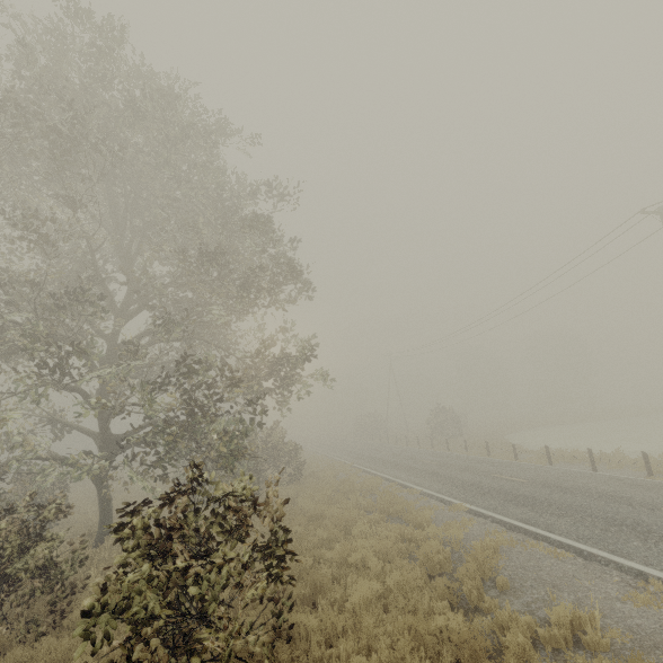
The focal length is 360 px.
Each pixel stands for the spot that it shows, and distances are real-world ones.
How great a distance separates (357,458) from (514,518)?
62.0 ft

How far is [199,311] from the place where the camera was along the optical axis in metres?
15.5

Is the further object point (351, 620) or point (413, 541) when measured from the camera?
point (413, 541)

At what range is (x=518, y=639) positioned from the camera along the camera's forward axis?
213 inches

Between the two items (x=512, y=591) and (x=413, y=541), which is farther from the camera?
(x=413, y=541)

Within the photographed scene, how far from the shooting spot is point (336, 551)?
9.44m

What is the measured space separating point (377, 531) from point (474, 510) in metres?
3.45

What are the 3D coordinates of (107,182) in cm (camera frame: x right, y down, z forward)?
(-938, -628, 1520)

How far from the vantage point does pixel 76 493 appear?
973 inches

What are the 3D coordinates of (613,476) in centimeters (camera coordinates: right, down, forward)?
(1154, 591, 1464)

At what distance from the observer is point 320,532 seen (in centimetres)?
1112

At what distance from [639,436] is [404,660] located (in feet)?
111

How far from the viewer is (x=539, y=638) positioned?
18.9 ft

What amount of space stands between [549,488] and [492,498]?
2.30m

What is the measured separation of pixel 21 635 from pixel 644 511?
14929mm

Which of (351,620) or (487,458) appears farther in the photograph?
(487,458)

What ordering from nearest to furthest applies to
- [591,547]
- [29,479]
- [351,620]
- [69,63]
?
[351,620]
[591,547]
[69,63]
[29,479]

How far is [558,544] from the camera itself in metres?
8.94

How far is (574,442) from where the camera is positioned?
2954 cm

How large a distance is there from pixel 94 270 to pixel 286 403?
9650 mm

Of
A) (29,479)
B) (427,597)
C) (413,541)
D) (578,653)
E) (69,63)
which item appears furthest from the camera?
(29,479)

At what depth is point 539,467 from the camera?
17934mm
